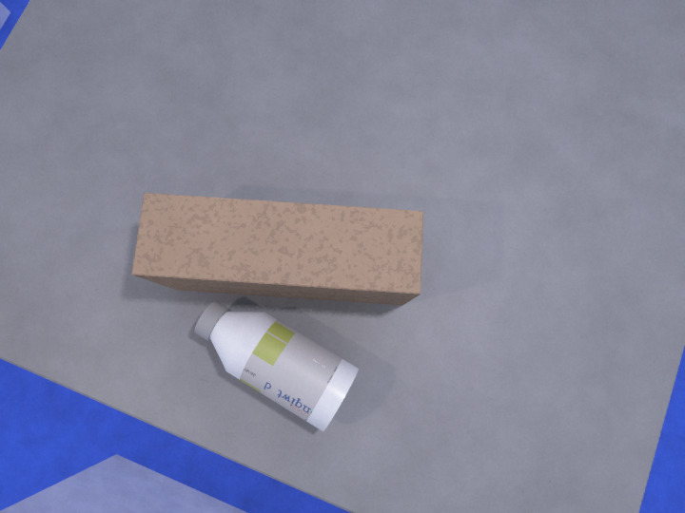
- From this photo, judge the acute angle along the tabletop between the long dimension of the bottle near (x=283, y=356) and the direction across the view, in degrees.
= 31
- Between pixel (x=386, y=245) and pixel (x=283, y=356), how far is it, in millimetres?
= 112
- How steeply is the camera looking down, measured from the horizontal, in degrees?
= 79
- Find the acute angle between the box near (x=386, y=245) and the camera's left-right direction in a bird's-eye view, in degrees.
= 4
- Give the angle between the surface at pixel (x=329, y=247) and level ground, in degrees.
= 0
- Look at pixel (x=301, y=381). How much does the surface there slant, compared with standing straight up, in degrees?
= 87
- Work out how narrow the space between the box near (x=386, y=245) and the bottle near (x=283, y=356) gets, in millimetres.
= 9
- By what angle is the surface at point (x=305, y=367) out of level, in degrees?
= 19
